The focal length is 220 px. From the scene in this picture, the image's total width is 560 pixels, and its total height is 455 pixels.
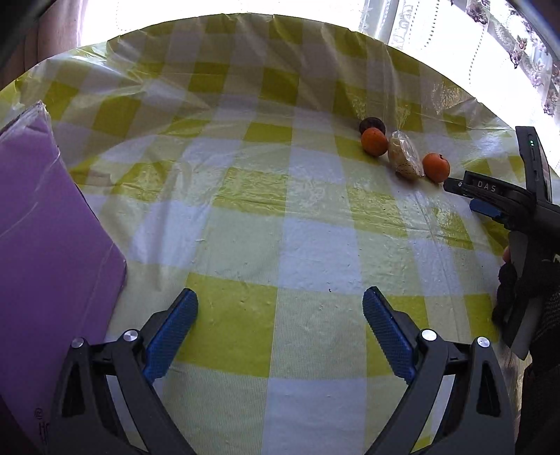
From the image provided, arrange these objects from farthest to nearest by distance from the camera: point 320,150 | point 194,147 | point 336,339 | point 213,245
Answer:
point 320,150 > point 194,147 > point 213,245 > point 336,339

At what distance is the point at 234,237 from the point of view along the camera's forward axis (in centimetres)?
14.8

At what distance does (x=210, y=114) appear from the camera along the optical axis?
0.266 meters

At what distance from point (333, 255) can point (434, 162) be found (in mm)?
223

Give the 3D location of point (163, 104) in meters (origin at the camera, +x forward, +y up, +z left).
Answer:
(0.230, 0.180, 0.165)

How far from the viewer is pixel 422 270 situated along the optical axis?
151 millimetres

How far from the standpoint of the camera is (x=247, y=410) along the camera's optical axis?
3.25 inches

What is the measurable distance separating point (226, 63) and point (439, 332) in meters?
0.411

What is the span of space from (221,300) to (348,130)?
0.290m

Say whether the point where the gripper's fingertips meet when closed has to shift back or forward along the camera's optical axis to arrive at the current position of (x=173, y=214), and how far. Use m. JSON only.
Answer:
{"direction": "forward", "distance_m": 0.022}

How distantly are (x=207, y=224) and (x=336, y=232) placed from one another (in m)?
0.098

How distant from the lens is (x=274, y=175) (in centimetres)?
19.6

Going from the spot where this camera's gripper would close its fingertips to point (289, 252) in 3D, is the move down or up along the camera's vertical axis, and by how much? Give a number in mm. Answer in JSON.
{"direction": "up", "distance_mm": 21}

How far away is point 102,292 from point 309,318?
0.405 feet

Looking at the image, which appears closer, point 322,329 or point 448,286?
point 322,329

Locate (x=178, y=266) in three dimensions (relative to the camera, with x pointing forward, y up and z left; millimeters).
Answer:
(128, -22, 67)

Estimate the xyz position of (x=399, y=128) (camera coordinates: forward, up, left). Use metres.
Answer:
(0.286, 0.171, -0.194)

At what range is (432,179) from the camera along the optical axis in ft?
0.804

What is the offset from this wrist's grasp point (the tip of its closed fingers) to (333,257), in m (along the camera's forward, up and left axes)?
(0.018, 0.017, -0.037)

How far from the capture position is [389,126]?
0.941ft

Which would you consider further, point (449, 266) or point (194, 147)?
point (194, 147)

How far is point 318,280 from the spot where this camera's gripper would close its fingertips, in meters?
0.026

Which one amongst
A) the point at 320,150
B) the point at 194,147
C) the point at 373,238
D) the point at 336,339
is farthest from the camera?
the point at 320,150

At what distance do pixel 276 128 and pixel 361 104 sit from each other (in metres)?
0.146

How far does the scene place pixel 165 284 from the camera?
11.9 cm

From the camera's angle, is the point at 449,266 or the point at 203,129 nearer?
the point at 449,266

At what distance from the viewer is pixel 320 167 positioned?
0.216 m
